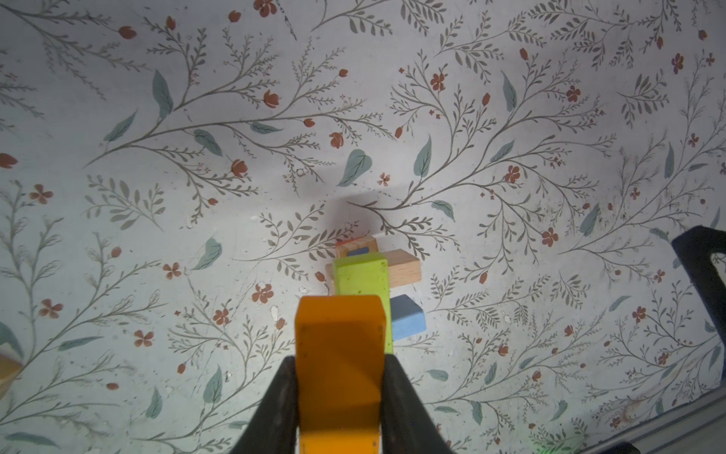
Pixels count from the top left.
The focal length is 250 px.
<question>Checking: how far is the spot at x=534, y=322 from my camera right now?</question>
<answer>10.4 inches.</answer>
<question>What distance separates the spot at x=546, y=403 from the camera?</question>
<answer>11.1 inches.</answer>
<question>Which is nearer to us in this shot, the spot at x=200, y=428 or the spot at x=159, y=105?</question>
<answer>The spot at x=159, y=105.</answer>
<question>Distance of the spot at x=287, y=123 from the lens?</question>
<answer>7.7 inches.</answer>
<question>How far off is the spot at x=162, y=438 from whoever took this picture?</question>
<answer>8.2 inches.</answer>
